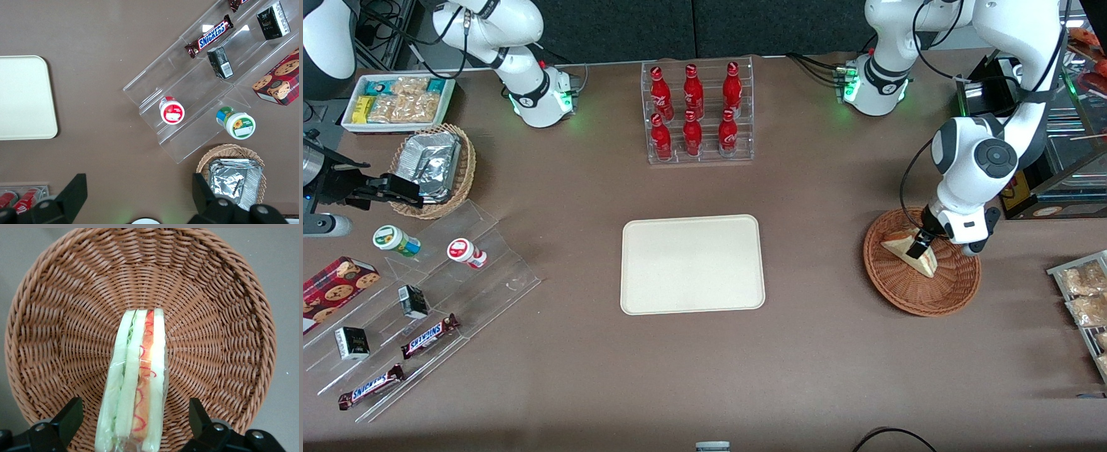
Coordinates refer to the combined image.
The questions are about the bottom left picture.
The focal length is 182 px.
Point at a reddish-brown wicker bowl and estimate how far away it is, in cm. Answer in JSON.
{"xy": [224, 321], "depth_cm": 23.7}
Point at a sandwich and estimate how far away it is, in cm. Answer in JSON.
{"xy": [138, 386], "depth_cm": 15.2}
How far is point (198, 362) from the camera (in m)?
0.239
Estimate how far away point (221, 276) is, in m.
0.209
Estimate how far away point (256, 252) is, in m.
0.247
